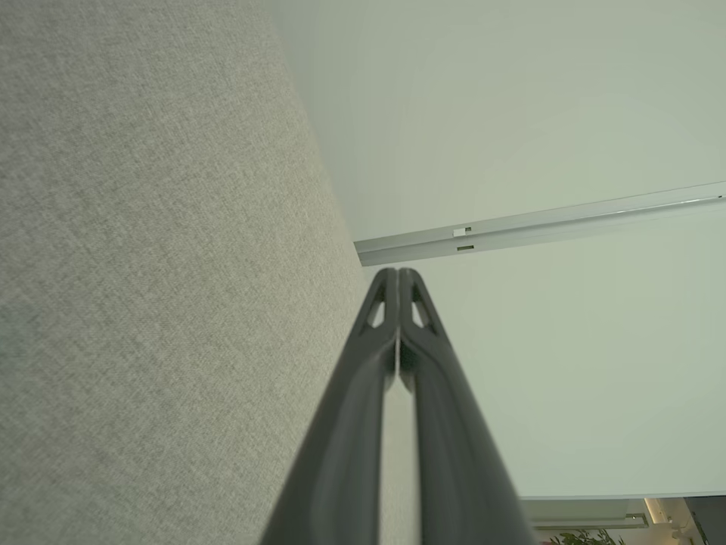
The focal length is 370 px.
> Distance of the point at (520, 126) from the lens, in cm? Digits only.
61.4
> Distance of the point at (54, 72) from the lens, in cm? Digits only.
13.9
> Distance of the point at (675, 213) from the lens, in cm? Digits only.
63.8
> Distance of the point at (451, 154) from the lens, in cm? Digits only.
66.3
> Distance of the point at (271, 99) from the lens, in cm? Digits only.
29.9
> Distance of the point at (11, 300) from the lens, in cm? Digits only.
12.2
